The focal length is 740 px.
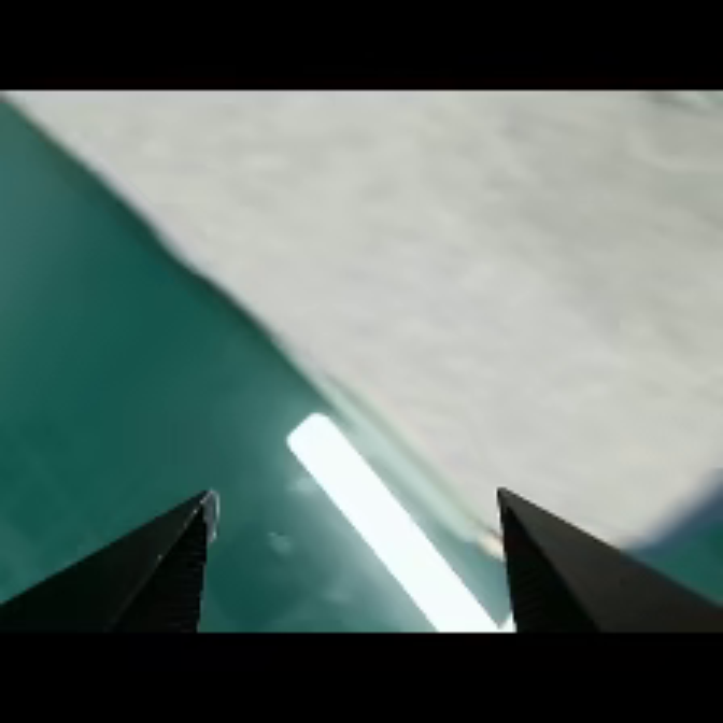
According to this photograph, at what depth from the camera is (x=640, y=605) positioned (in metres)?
0.11

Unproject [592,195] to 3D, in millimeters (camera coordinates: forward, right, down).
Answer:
(317, 119, -88)

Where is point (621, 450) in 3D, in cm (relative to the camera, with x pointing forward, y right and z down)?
(32.7, 13.6, 2.1)

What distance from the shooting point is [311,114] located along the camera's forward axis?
0.35 m

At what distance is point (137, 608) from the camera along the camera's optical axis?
125 millimetres

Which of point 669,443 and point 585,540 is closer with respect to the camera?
point 585,540

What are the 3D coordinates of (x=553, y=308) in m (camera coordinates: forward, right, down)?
(0.328, 0.106, -0.041)

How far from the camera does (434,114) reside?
336 mm

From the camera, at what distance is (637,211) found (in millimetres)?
312

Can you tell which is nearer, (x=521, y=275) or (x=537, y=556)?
(x=537, y=556)

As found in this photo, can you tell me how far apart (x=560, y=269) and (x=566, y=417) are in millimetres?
66

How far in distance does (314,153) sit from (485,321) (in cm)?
11.5

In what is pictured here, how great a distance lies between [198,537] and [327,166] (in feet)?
0.81

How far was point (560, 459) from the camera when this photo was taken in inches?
13.26

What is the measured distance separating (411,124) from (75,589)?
0.28 metres

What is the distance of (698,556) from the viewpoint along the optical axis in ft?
1.06

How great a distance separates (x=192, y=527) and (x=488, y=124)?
25.3 centimetres

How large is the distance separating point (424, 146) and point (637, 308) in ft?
0.39

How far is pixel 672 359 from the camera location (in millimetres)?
315

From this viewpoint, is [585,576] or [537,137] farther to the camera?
[537,137]

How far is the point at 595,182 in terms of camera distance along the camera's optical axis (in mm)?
316
